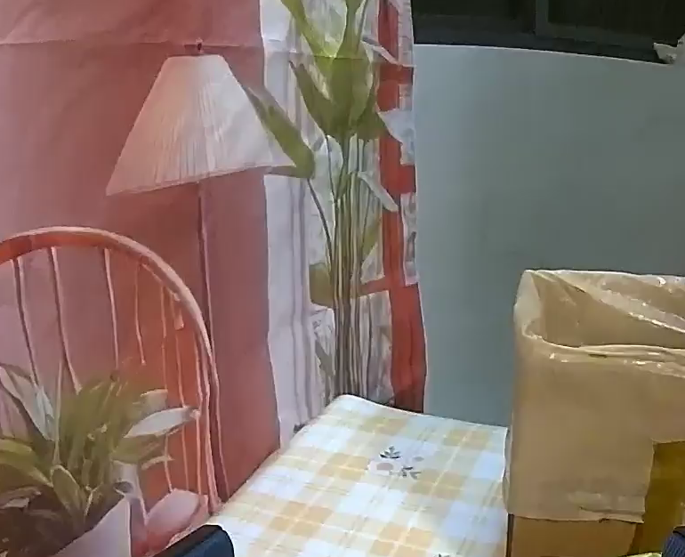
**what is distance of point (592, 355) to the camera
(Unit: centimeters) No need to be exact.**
About 39 centimeters.

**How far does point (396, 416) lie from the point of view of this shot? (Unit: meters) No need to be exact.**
About 0.79 meters.

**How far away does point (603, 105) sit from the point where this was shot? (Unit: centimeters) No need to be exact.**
I'd say 149 centimeters.

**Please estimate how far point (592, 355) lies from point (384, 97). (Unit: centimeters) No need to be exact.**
roughly 63 centimeters

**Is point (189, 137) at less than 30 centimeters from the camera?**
nope

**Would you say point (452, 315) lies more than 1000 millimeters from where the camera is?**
yep

